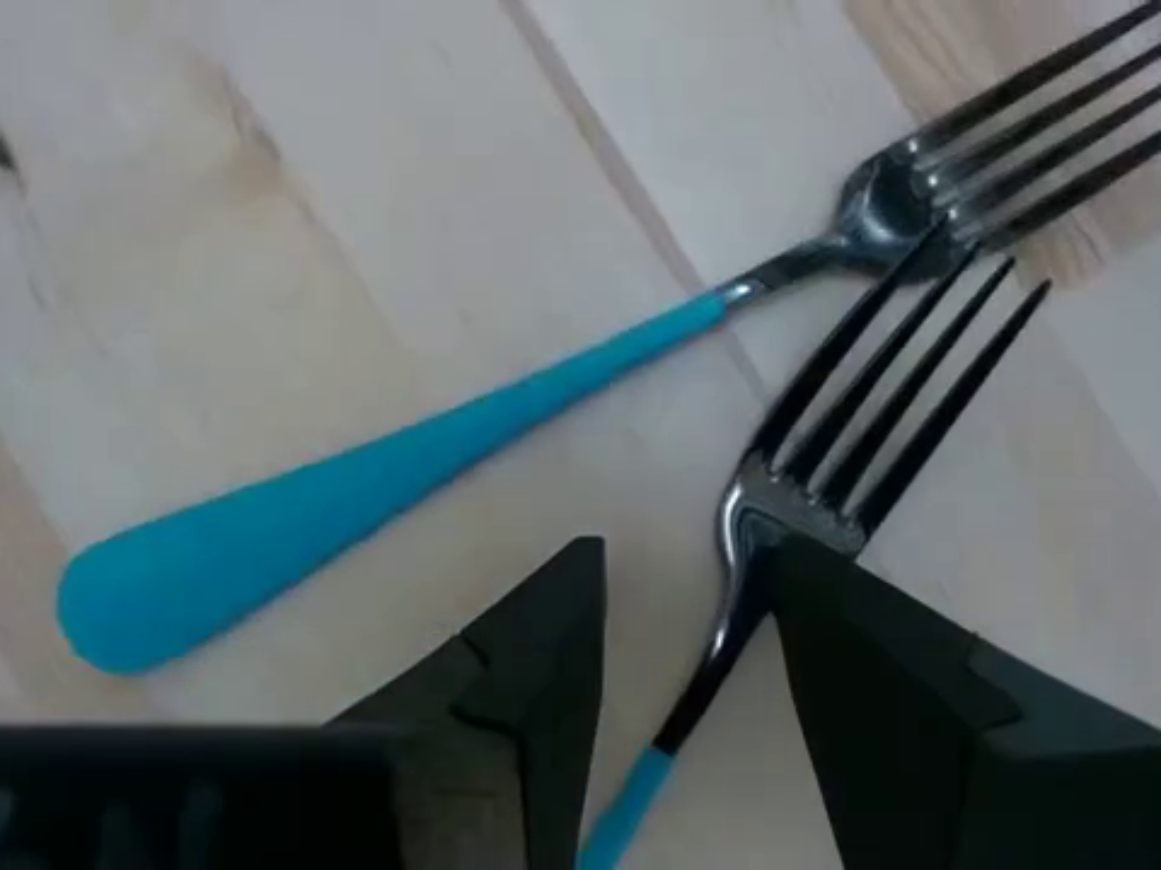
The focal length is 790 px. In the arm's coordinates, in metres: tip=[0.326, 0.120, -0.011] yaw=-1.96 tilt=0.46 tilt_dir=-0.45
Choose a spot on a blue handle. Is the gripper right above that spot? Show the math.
Blue handle: at (160, 588)
Where the gripper would land: (700, 569)
Gap right in the picture ≈ -0.070 m
Gap up in the picture ≈ -0.003 m
Picture right, in the arm's axes = (cos(yaw), sin(yaw)) = (cos(-1.96), sin(-1.96)) = (-0.379, -0.925)
Picture up, in the arm's axes = (-sin(yaw), cos(yaw)) = (0.925, -0.379)
Move = gap right · picture right + gap up · picture up = -0.070 · (-0.379, -0.925) + (-0.003) · (0.925, -0.379) = (0.024, 0.066) m
Goal = tip + move = (0.326, 0.120) + (0.024, 0.066) = (0.350, 0.186) m
Length of the move = √(0.024² + 0.066²) = 0.070 m
Lined up (within 0.02 m)? 0.070 ≥ 0.02, so no
